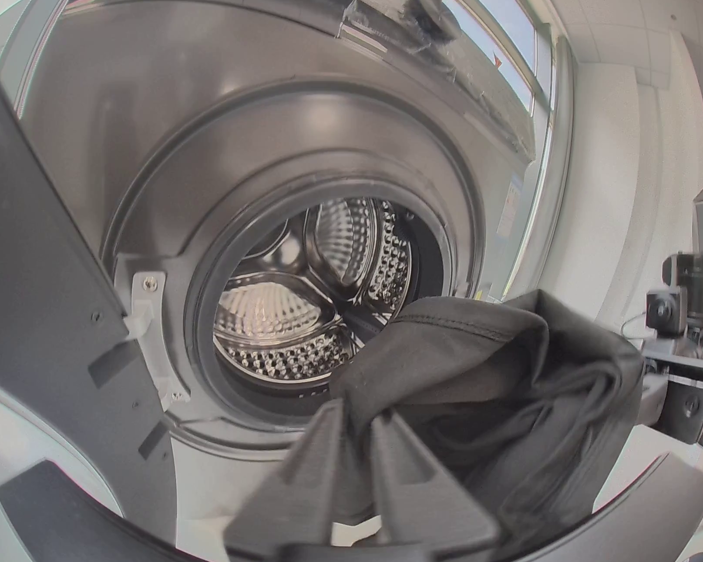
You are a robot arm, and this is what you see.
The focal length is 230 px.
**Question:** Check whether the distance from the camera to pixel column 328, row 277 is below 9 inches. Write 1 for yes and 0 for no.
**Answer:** 0

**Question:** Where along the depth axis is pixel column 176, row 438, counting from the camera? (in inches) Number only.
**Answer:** 6.7

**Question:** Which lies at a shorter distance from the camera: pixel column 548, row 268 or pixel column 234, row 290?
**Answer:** pixel column 234, row 290

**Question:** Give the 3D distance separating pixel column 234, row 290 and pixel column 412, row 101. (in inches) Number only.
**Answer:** 18.1

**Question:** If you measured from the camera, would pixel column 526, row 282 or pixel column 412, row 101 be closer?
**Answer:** pixel column 412, row 101

